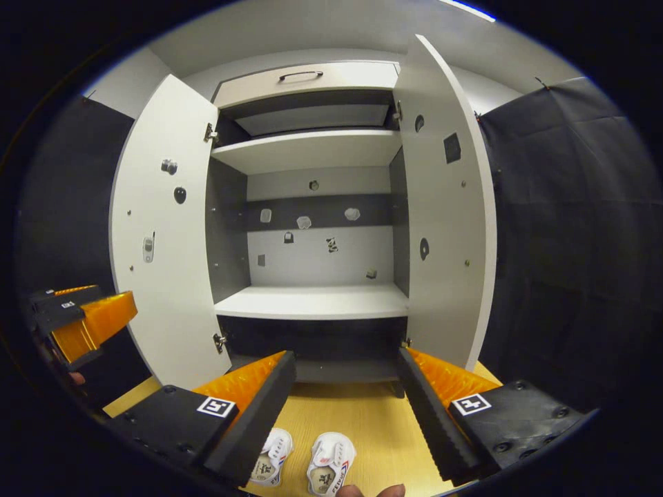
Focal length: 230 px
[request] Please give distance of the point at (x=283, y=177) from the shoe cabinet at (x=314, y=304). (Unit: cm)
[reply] 49.8cm.
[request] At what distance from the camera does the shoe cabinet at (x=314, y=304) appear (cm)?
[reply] 53.0cm.
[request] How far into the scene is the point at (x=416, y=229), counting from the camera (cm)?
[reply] 39.7cm.
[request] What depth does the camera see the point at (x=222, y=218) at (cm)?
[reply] 56.4cm.
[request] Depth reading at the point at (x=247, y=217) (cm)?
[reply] 74.3cm.
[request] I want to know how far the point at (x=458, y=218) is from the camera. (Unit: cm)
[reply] 23.1cm.
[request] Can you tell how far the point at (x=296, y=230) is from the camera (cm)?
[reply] 73.9cm.
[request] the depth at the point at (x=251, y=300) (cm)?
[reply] 55.9cm.
